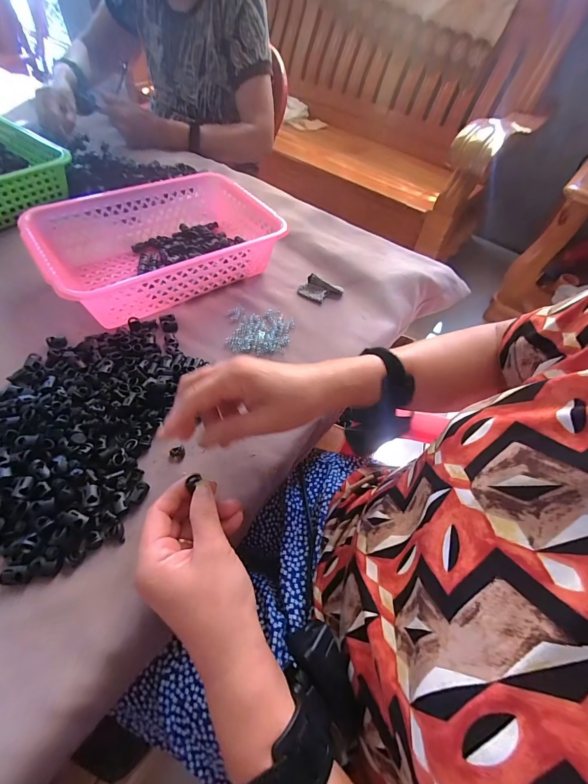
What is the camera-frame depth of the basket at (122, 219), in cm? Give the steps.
Edge pixels: (43, 278), (286, 222)
Actual span parallel to the image plane: about 35.6 cm
Span in pixels = sqrt((286 - 43)^2 + (278 - 222)^2) = 249 px
Focal length: about 340 px
Distance from the camera = focal length * actual span / span in pixels = 340 * 35.6 / 249 = 48.6 cm
